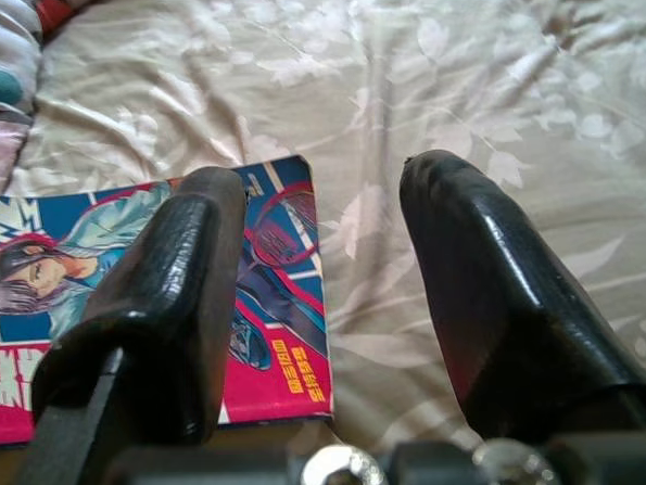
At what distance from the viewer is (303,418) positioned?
8.19 inches

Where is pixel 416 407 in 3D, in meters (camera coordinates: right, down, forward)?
(0.048, 0.086, 0.224)

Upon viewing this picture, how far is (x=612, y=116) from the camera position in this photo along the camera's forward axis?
11.54 inches

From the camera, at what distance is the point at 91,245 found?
260mm

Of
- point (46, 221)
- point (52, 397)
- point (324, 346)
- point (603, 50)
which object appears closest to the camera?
point (52, 397)

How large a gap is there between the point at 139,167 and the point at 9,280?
10.6 centimetres

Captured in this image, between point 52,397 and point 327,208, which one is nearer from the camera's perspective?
point 52,397

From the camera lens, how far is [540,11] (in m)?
0.353

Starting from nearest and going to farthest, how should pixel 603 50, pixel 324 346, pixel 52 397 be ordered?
1. pixel 52 397
2. pixel 324 346
3. pixel 603 50

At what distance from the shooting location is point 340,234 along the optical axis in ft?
0.854

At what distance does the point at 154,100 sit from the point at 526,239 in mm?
332

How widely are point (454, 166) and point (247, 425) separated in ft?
0.580

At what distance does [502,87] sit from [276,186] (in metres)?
0.187

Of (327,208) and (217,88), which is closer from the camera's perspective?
(327,208)

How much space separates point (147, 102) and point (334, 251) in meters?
0.200

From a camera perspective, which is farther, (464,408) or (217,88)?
(217,88)

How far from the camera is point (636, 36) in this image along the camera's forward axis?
32.9 cm

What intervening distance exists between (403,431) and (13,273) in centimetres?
24.0

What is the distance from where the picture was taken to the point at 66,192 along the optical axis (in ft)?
0.965

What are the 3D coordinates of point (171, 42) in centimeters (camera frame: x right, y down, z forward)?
(-13.1, -17.1, 36.6)

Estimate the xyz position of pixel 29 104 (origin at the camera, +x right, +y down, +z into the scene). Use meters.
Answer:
(-0.229, -0.108, 0.332)

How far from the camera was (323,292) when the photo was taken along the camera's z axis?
231mm

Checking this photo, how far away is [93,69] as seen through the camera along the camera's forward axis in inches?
13.95
